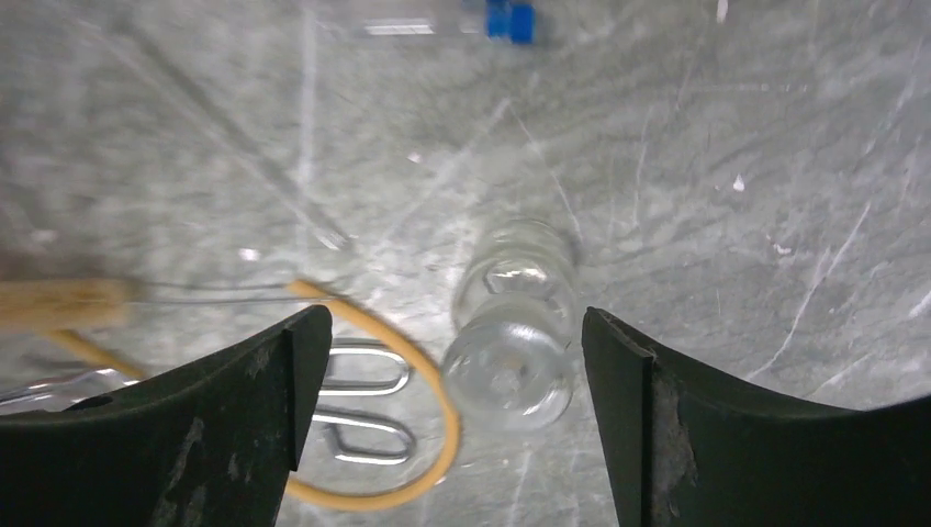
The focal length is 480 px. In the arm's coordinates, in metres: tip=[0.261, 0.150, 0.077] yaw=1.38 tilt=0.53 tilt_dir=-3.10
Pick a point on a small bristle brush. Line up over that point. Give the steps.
Small bristle brush: at (43, 304)
Going straight down, the gripper lands at: (483, 246)
Gap right in the image ≈ -0.226 m
Gap up in the image ≈ -0.037 m
Image right, in the arm's axes = (cos(yaw), sin(yaw)) = (cos(1.38), sin(1.38)) = (0.190, 0.982)
Image up, in the arm's axes = (-sin(yaw), cos(yaw)) = (-0.982, 0.190)
Move = gap right · image right + gap up · image up = -0.226 · (0.190, 0.982) + (-0.037) · (-0.982, 0.190) = (-0.007, -0.229) m
New position = tip + move = (0.261, 0.150) + (-0.007, -0.229) = (0.254, -0.079) m
Length of the move = √((-0.007)² + (-0.229)²) = 0.229 m
Lined up before moving (within 0.02 m)? 0.229 ≥ 0.02, so no
